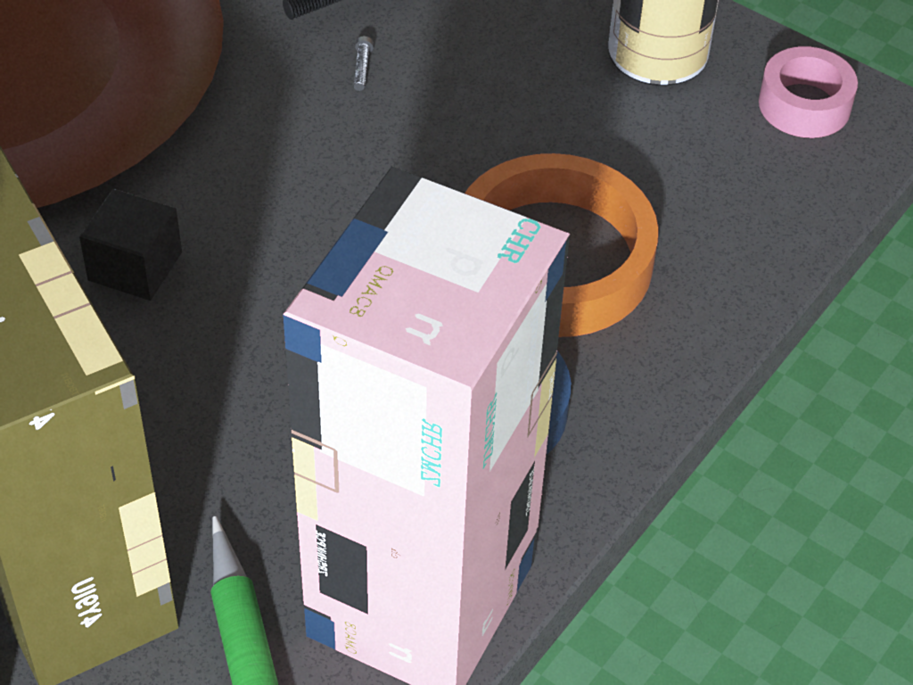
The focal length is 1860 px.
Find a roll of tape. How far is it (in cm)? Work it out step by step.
Location: (802, 110)
Opposite edges: (763, 82), (852, 101)
Span in pixels = √((852 - 763)² + (101 - 82)²) = 91 px
Physical span ≈ 4.6 cm
Distance = focal length × physical span / span in pixels = 1860 × 4.6 / 91 = 94.0 cm
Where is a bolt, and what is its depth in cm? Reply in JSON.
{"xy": [362, 61], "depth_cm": 96.6}
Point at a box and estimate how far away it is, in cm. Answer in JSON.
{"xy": [422, 425], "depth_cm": 60.8}
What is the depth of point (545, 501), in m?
0.804
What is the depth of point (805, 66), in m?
0.964
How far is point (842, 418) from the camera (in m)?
2.000
